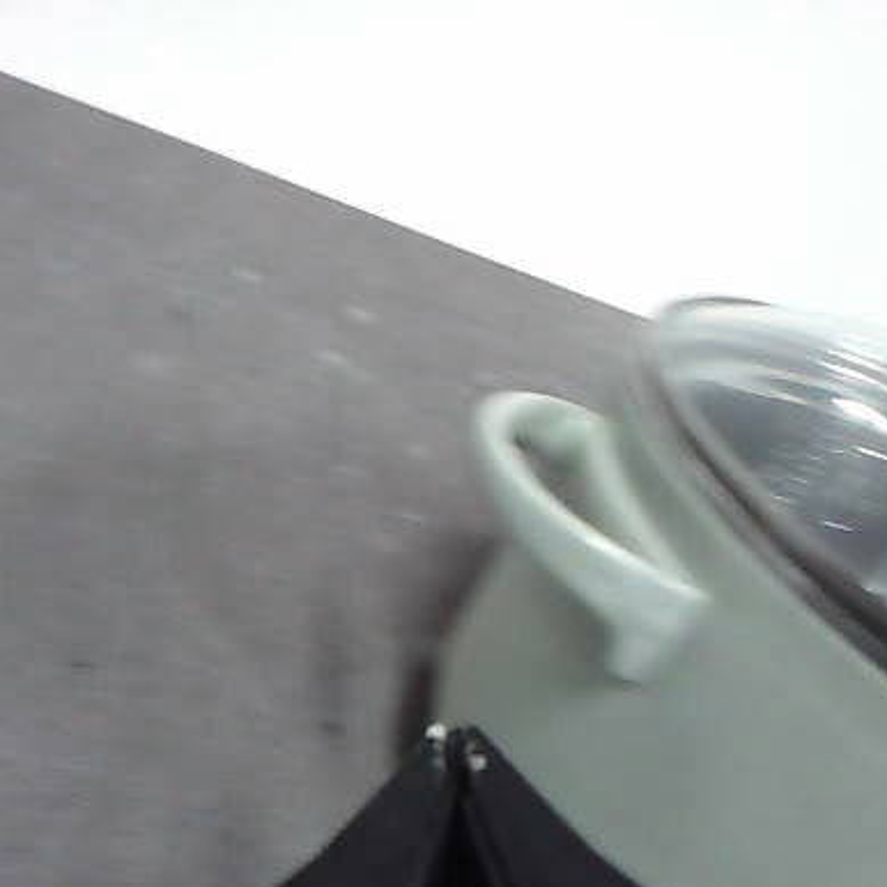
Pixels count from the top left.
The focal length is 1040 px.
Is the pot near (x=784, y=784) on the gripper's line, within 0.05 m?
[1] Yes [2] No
[2]
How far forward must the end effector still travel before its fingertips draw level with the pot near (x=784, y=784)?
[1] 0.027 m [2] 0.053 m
[2]
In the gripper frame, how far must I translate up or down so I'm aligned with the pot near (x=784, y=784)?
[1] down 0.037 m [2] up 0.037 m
[1]
